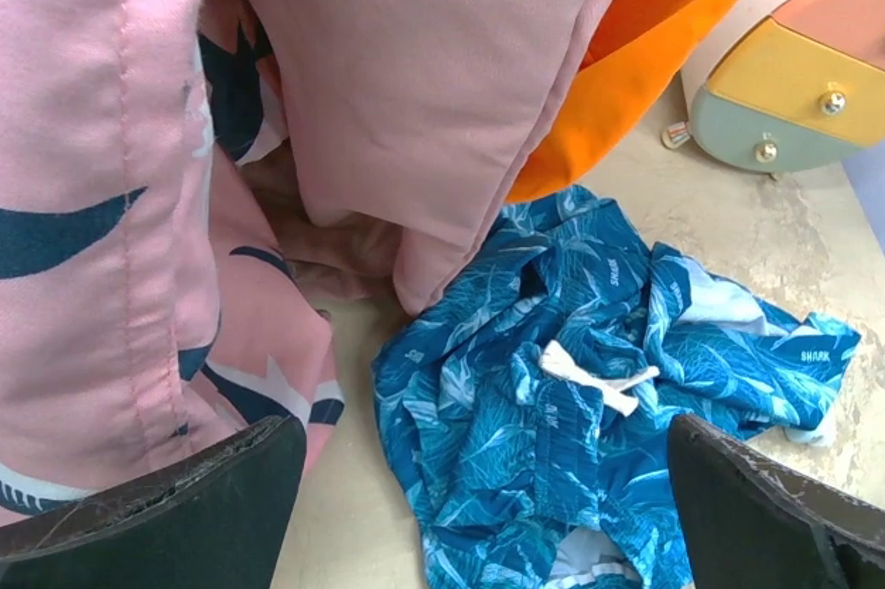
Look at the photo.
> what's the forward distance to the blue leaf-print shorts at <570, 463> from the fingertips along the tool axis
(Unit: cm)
~11.3 centimetres
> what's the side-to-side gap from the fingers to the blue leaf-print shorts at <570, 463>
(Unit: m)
0.043 metres right
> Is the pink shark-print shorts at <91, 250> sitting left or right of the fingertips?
left
